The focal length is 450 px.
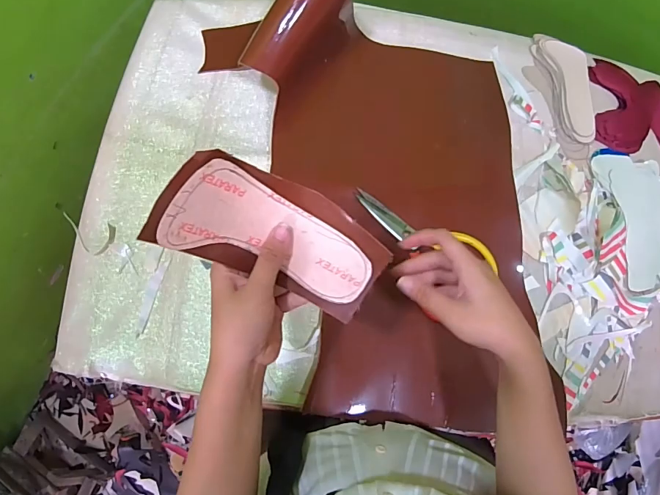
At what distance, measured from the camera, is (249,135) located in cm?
60.9

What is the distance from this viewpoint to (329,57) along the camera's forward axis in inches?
23.30

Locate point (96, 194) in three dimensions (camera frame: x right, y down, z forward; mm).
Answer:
(-326, -72, 569)

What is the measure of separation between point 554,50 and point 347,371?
574mm

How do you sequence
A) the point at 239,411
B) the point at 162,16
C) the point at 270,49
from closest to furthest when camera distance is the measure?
the point at 239,411 → the point at 270,49 → the point at 162,16

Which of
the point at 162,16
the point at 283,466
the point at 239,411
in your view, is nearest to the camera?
the point at 239,411

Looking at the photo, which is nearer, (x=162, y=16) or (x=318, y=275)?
(x=318, y=275)

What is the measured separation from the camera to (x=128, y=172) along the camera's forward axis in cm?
57.9

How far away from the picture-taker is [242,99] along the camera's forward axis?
621 millimetres

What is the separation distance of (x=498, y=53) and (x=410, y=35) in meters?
0.146

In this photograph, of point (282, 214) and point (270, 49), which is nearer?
point (282, 214)

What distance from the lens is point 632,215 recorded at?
21.91 inches

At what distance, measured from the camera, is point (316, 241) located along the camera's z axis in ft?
1.165

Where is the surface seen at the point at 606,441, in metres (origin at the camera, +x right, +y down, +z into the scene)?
(0.777, 0.556, 1.016)

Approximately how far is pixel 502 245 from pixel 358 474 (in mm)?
336

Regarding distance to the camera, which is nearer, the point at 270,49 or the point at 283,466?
the point at 283,466

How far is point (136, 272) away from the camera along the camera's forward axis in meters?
0.558

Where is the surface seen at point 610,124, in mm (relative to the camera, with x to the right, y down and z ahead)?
(453, -192, 608)

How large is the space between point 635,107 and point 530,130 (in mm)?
229

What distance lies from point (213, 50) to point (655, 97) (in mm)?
767

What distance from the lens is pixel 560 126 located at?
603 mm

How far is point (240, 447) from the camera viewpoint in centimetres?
33.8

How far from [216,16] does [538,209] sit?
0.568 meters
